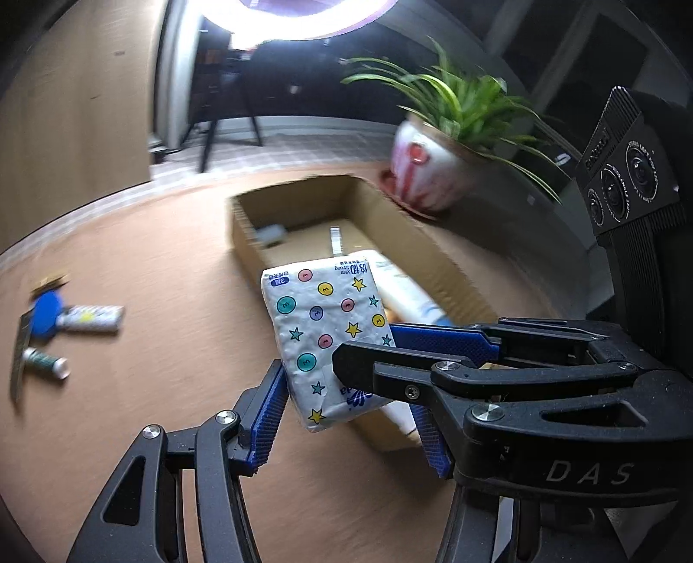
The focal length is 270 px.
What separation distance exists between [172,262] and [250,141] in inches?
12.83

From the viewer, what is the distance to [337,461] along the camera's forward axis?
0.594ft

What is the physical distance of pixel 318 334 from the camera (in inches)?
4.41

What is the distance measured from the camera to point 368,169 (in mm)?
483

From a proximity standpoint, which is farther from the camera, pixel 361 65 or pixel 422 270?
pixel 361 65

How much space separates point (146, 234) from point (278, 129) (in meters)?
0.39

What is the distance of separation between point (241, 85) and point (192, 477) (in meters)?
0.49

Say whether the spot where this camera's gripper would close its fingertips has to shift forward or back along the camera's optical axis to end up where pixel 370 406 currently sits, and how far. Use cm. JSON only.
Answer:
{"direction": "back", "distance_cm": 2.2}

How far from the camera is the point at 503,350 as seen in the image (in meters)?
0.11

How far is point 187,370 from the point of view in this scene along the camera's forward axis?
182 millimetres

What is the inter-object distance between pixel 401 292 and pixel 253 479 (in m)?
0.21

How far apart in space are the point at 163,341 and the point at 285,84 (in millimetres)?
555

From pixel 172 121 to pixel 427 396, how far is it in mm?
514

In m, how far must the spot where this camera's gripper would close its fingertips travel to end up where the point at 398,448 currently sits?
0.09

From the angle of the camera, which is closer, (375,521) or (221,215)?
(375,521)

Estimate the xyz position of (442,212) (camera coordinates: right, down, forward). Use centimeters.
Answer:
(17.6, -15.4, 46.4)

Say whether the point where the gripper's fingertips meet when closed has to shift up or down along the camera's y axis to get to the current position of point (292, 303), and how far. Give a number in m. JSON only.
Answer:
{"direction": "up", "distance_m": 0.031}

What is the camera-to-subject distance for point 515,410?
45mm

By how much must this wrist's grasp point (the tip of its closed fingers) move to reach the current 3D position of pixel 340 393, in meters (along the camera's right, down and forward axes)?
(-0.003, 0.007, -0.025)

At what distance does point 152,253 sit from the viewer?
0.23m

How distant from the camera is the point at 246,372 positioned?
0.658ft

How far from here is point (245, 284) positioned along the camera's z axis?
0.813 ft

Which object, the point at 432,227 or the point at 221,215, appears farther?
the point at 432,227

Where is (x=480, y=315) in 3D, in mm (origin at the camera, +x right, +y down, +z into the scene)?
(143, 23, 263)

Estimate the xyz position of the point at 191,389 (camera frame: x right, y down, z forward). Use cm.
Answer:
(-12.4, 7.5, 17.5)

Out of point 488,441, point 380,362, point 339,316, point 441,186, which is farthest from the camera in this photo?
point 441,186

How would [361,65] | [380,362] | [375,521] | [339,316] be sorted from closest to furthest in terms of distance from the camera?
[380,362] < [339,316] < [375,521] < [361,65]
